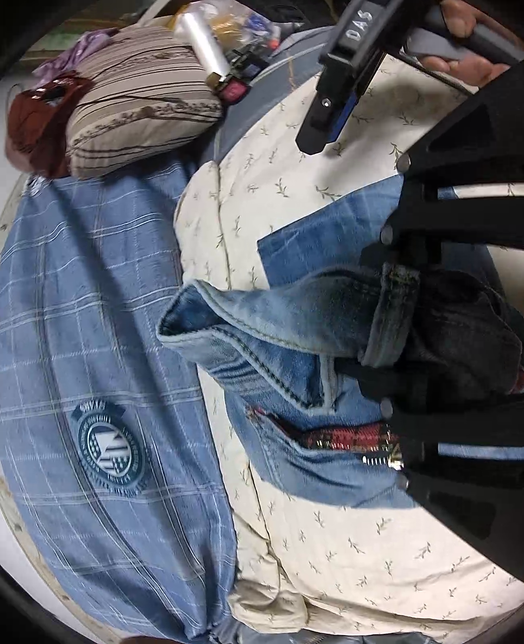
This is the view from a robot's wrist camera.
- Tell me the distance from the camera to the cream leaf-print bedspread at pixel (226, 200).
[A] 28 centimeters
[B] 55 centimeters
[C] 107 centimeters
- A
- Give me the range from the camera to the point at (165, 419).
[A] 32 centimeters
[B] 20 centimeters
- A
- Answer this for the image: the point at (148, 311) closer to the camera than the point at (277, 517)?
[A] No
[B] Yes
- A
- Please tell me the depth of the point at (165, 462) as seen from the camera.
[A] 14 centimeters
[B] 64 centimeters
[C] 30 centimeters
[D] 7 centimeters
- C
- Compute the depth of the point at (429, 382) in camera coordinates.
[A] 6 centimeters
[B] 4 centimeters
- A
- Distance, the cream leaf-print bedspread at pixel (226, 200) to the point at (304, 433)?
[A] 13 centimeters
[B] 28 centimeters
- B
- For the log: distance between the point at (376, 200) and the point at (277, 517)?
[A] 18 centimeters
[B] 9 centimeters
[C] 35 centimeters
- C
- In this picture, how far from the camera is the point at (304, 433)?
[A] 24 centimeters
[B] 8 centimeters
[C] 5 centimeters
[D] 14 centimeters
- D
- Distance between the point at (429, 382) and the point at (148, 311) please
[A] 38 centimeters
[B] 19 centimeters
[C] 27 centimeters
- A
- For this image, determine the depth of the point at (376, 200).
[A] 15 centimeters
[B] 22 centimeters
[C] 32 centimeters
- A
